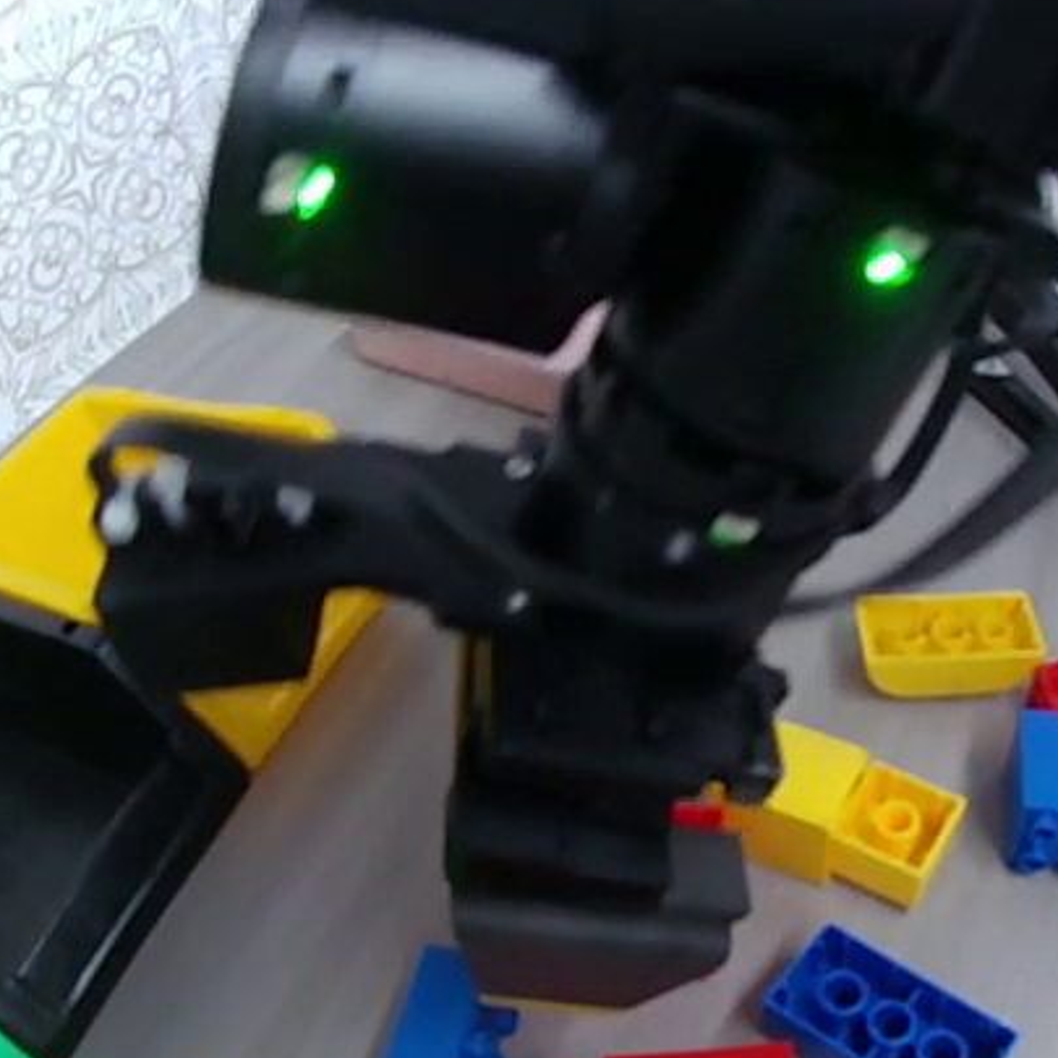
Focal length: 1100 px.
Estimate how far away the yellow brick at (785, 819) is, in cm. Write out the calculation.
Actual size ≈ 4.4 cm
Endpoints: (768, 867), (817, 731)
Apparent size = sqrt((817 - 768)^2 + (867 - 731)^2) = 145 px
Depth = focal length * actual size / apparent size = 1100 * 4.4 / 145 = 33.4 cm
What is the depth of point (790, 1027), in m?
0.278
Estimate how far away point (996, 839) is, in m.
0.335
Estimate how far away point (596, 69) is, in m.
0.134
